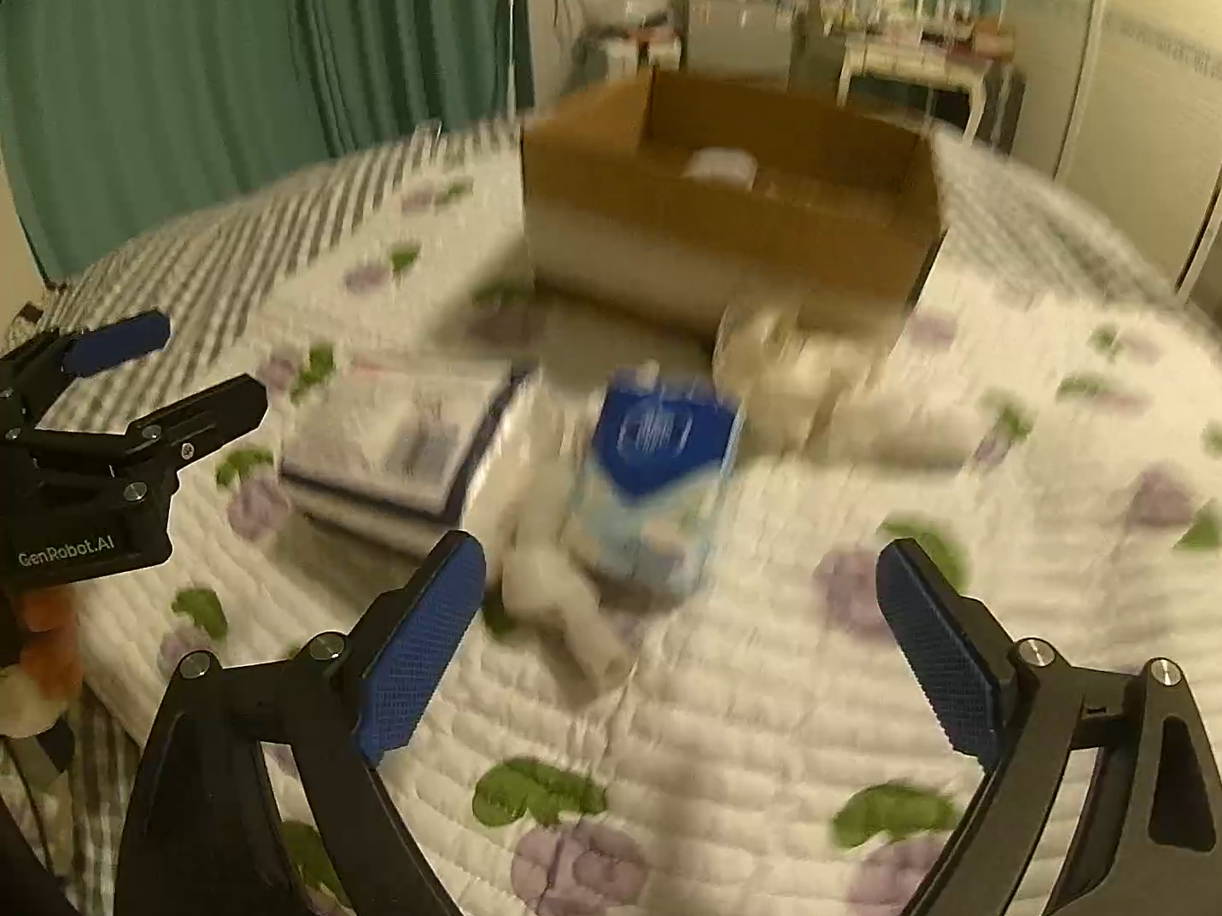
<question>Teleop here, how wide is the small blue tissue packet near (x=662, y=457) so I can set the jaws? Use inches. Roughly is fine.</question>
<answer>That'd be about 2 in.</answer>
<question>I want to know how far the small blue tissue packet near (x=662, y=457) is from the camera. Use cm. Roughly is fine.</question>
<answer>Its depth is about 19 cm.</answer>
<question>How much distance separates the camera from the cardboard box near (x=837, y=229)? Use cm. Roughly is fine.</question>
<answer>22 cm from the camera.</answer>
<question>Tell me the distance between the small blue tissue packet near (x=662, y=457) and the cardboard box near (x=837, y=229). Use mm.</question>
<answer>Best guess: 125 mm.</answer>
